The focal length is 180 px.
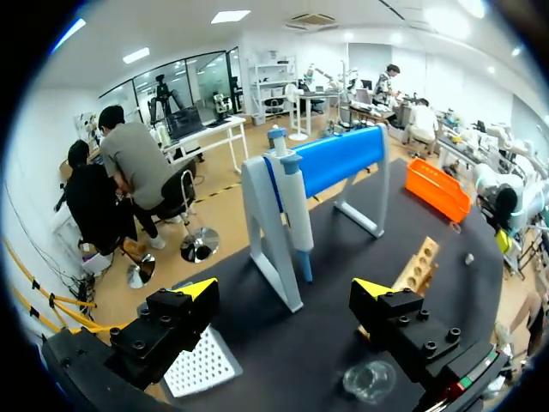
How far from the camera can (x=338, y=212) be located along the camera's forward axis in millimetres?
509

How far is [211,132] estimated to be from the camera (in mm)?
1352

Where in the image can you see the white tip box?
[201,365]

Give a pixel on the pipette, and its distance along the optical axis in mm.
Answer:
[291,207], 196 mm

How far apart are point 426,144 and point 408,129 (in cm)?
55.0

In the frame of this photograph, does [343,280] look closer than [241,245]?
Yes

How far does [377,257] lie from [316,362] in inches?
10.85

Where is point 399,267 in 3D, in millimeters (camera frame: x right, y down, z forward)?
(279, 126, 363)

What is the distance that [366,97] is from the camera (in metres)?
1.83

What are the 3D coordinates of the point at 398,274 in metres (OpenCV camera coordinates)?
(0.269, 0.139, 0.350)

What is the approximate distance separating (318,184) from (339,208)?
0.30 metres

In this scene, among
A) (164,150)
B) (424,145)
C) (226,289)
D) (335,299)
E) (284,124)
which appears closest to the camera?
(335,299)

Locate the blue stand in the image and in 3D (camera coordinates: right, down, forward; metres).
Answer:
(338, 159), at (0.080, -0.082, 0.251)

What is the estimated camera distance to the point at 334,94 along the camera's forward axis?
8.613 ft

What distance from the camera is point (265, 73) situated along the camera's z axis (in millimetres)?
3477

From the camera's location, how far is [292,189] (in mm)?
184

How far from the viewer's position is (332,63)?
360.7 centimetres

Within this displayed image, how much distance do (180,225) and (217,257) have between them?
61.0cm

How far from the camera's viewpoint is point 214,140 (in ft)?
10.49

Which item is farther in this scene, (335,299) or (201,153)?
(201,153)
